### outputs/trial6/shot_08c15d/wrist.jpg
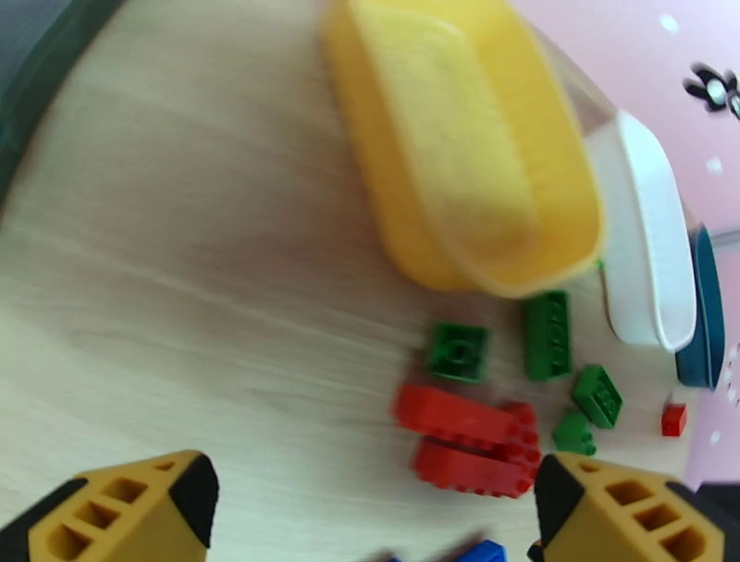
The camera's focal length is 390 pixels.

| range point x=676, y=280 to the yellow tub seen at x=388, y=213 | 39.3 cm |
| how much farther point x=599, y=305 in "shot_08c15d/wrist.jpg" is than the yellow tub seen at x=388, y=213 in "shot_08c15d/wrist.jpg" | 12.1 cm |
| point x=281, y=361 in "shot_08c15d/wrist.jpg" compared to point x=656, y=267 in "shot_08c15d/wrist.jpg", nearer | Point x=281, y=361 in "shot_08c15d/wrist.jpg" |
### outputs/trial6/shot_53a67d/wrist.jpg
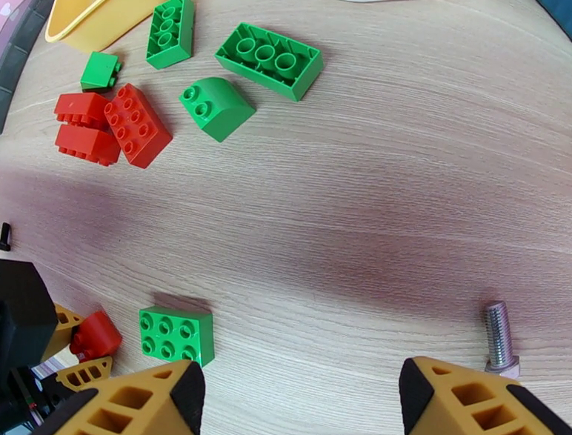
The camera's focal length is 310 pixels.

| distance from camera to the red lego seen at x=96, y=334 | 19.4 cm |
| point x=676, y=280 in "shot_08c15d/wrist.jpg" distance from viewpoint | 35.7 cm |
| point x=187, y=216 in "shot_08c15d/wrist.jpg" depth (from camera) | 17.6 cm |
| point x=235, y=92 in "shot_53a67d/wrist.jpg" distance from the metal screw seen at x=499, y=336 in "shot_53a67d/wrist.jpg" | 21.7 cm |
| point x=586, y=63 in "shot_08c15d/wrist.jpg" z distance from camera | 38.8 cm |
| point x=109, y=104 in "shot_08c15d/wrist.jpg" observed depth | 15.8 cm |
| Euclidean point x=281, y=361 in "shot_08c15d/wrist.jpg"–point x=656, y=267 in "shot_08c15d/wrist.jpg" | 44.6 cm |
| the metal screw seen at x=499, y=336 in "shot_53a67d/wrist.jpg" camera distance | 13.5 cm |
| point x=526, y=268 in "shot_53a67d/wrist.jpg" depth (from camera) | 14.6 cm |
